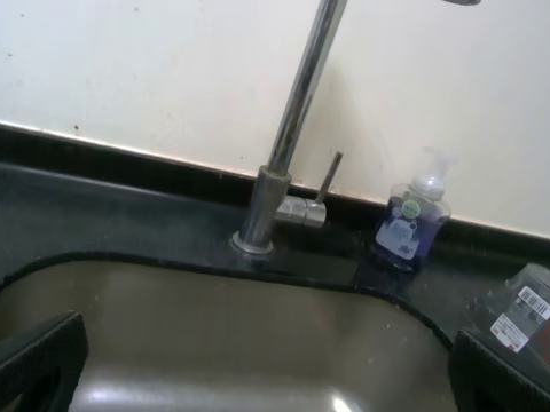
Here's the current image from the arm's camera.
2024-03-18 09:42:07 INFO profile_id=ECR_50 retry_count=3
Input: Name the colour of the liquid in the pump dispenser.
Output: The liquid is purple.
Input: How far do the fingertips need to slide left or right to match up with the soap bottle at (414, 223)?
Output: Right: 0.179 m
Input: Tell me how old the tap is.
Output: Can't tell from the photo.
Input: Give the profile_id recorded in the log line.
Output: ECR_50
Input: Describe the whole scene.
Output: A metal sink is set into a dark countertop against a pale wall, with a shiny metal tap rising behind it. A pump bottle of purple liquid stands to the right of the tap, and a clear container with a white label is at the right edge. Dark gripper fingers show at the lower corners.
